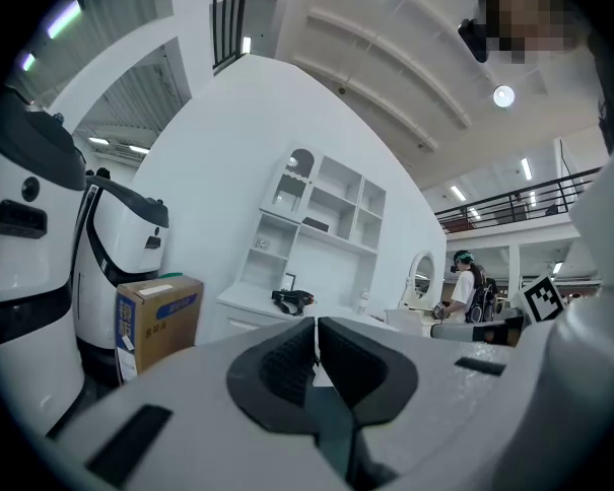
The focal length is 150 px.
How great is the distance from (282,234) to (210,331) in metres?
0.970

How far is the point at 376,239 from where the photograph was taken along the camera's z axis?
50.17 inches

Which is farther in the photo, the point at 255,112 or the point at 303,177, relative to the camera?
the point at 255,112

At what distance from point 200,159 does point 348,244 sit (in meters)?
1.496

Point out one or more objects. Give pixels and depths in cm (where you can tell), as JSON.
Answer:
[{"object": "person", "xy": [463, 286]}, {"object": "hair dryer", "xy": [291, 299], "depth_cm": 83.4}]

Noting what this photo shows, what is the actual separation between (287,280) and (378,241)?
82.7cm

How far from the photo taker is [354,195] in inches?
51.15

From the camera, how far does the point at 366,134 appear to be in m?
1.695

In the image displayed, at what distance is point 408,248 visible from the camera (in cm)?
167.9

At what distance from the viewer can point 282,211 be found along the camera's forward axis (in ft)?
3.330

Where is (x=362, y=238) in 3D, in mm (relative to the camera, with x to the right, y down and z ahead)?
(553, -65, 1460)

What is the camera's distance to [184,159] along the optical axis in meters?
1.070

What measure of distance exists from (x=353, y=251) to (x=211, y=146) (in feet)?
5.354

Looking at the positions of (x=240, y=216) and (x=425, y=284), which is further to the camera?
(x=425, y=284)

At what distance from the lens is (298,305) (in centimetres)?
73.3

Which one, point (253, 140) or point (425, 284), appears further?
point (425, 284)

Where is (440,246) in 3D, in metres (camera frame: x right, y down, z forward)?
(2.099, 0.014, 1.929)

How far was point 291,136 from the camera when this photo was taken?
1353 mm
